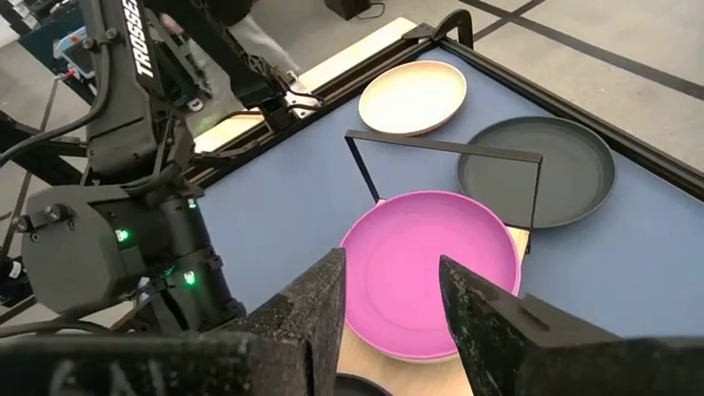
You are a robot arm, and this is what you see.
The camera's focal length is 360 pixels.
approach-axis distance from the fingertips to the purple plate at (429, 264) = 244 millimetres
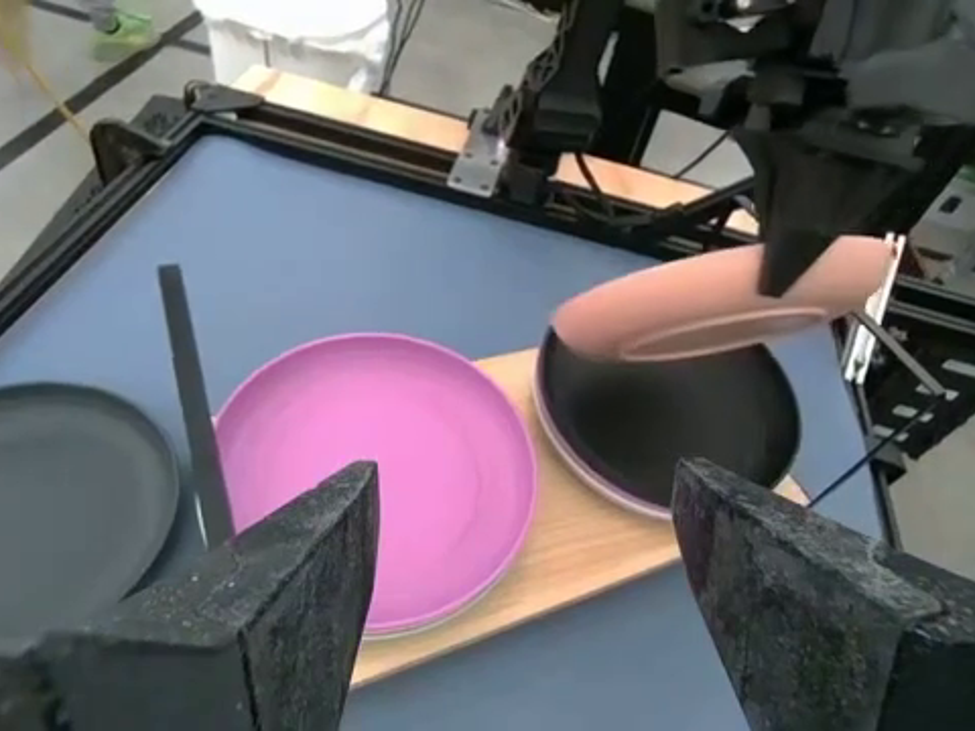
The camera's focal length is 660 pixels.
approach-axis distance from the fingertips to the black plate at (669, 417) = 358 millimetres
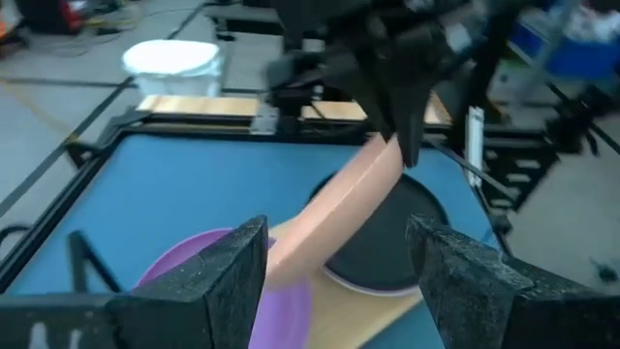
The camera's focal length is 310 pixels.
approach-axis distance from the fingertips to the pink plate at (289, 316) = 171 millimetres
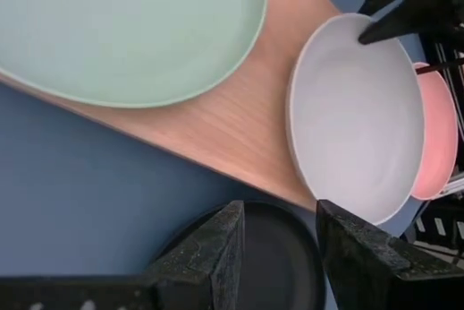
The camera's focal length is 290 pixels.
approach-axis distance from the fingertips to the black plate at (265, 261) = 146 millimetres
